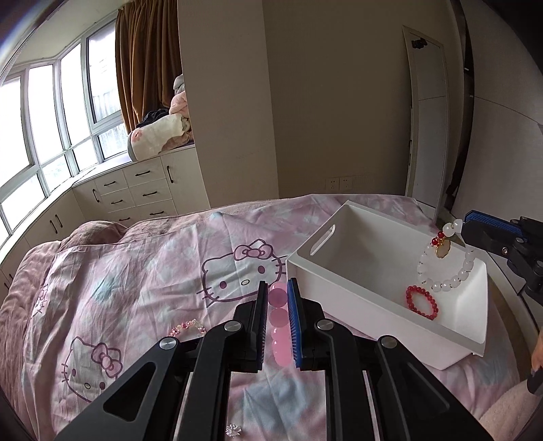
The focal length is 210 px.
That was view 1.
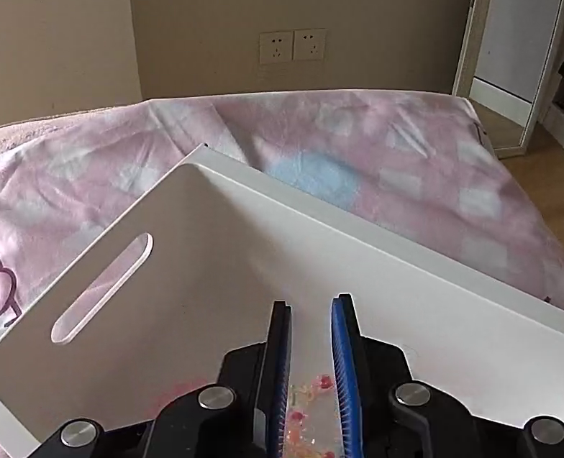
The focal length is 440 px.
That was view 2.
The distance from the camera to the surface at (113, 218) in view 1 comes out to 1415 mm.
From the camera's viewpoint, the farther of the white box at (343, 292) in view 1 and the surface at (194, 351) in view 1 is the white box at (343, 292) in view 1.
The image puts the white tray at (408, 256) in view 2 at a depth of 199 mm.
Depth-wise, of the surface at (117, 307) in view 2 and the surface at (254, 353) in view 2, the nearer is the surface at (254, 353) in view 2.
